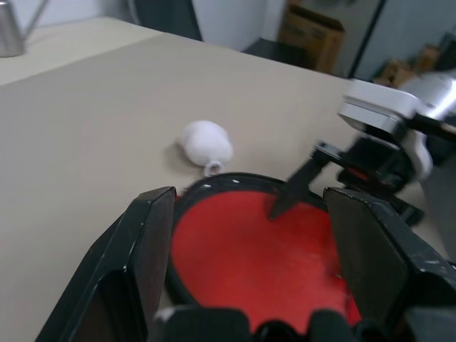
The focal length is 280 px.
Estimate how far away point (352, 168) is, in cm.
22.8
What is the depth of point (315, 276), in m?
0.216
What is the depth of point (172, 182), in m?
0.297
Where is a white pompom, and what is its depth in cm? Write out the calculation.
Location: (204, 142)
Opposite edges: (187, 125), (225, 163)
Apparent size = √((225 − 187)² + (163 − 125)²) = 54 px
Physical size ≈ 6.1 cm
Depth = focal length × physical size / apparent size = 280 × 6.1 / 54 = 31.6 cm
